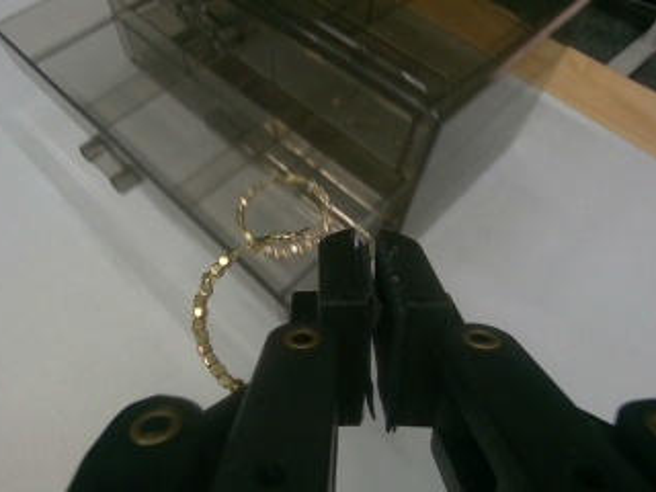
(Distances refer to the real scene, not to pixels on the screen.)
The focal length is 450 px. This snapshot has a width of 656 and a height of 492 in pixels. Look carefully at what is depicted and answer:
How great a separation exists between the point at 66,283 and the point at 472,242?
21.6cm

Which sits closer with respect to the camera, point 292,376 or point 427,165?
point 292,376

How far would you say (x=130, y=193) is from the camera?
25.3 cm

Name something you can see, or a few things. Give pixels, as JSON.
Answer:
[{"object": "gold beaded chain", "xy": [257, 240]}]

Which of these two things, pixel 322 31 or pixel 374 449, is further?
pixel 374 449

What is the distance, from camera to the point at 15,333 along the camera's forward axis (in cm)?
20.8

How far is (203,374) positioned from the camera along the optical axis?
0.20 metres

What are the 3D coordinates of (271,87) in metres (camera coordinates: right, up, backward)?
(-0.026, 0.073, -0.204)

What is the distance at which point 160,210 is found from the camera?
248mm

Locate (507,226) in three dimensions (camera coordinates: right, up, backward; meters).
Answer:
(0.103, 0.011, -0.258)

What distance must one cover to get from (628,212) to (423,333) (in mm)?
256

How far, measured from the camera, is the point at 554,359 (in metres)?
0.22

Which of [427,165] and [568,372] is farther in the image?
[568,372]

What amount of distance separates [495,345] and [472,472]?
1.9 centimetres

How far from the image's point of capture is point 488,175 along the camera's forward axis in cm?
27.7

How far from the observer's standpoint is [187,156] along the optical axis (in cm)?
26.8

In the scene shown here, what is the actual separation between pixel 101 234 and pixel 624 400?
27.5cm

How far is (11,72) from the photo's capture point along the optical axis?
0.973 ft
